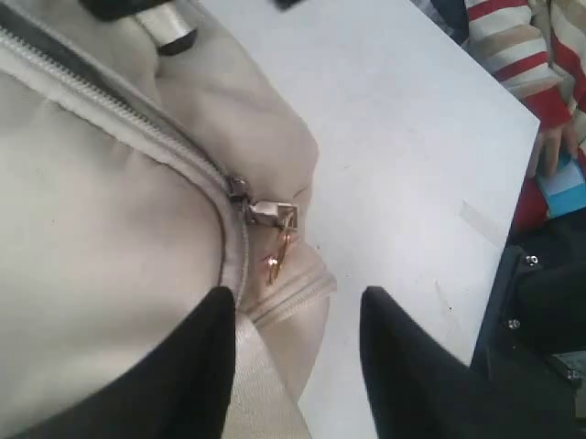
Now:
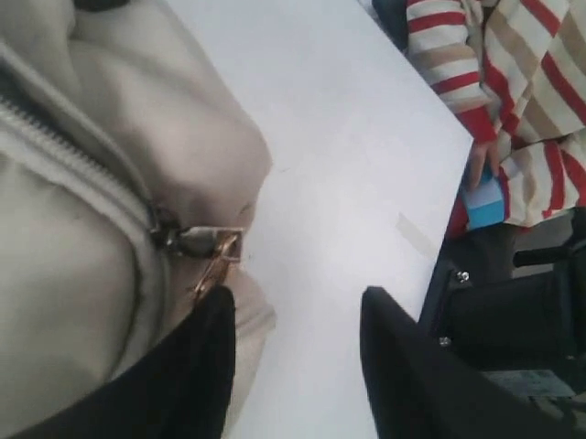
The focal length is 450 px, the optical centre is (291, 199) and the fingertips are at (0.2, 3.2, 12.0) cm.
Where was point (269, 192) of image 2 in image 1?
[328, 184]
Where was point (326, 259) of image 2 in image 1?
[387, 242]
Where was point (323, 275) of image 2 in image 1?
[385, 257]
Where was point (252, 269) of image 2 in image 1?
[312, 243]
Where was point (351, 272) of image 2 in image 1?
[412, 254]
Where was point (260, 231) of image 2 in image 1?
[321, 218]
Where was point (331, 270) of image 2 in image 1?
[393, 252]
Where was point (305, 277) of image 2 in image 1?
[366, 258]
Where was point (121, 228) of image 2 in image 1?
[208, 194]
